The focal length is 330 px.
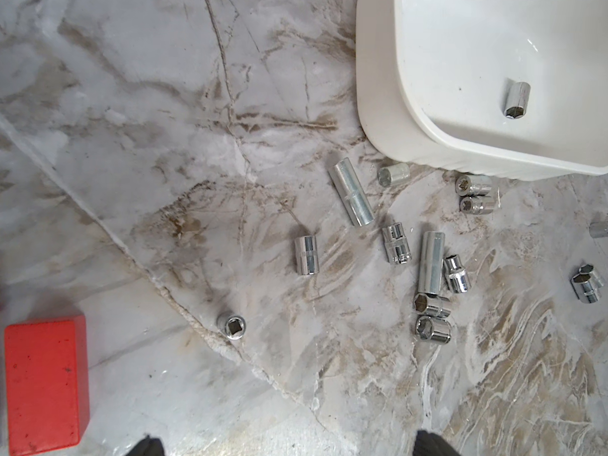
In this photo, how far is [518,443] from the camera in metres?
0.303

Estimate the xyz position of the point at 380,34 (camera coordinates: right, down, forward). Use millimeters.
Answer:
(49, -116, 233)

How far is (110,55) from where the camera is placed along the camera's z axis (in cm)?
20.6

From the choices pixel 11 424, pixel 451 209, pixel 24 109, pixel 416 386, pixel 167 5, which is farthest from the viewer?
pixel 451 209

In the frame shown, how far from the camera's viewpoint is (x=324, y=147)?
0.259 m

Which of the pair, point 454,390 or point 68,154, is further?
point 454,390

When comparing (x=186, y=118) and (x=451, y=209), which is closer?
(x=186, y=118)

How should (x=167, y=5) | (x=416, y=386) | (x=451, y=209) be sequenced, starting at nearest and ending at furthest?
(x=167, y=5), (x=416, y=386), (x=451, y=209)

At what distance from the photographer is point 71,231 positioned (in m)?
0.185

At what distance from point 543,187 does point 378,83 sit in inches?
9.21

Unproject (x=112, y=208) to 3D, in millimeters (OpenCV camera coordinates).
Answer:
(-113, -10, 195)

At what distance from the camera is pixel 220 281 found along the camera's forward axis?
0.704ft

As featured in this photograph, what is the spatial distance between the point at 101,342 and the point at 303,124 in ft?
0.620

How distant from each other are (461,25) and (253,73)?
20.6 cm

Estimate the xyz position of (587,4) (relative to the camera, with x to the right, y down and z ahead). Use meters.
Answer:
(0.239, -0.174, 0.313)

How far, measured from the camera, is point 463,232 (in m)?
0.306

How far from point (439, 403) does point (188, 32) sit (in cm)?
32.1

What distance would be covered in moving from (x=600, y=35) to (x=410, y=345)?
11.67 inches

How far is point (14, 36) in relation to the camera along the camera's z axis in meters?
0.188

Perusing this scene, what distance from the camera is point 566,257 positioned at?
359 mm

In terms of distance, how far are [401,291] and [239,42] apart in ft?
0.687

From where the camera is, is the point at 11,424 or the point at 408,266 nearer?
the point at 11,424

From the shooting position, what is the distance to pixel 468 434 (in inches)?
11.04
